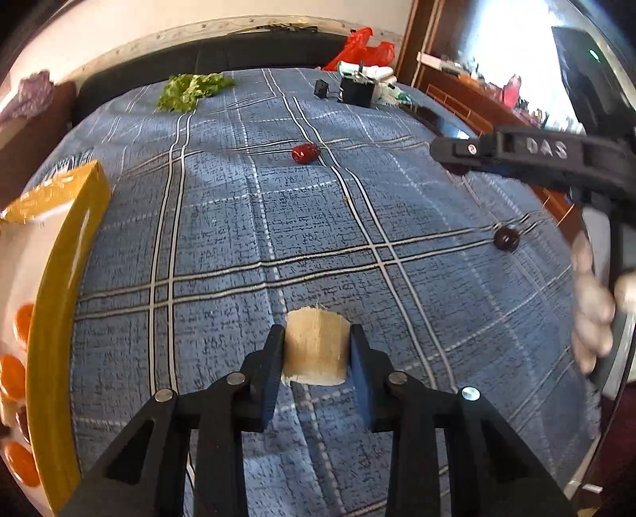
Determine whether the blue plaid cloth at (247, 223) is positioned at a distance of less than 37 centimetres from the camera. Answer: yep
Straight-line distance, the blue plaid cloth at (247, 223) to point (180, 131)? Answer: 20 centimetres
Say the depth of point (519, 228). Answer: 22 centimetres
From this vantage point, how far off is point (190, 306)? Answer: 13 centimetres
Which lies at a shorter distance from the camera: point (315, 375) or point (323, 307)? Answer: point (315, 375)
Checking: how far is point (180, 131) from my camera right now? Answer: 24 centimetres
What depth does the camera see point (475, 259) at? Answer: 18 centimetres
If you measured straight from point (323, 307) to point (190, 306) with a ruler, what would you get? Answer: 8 centimetres
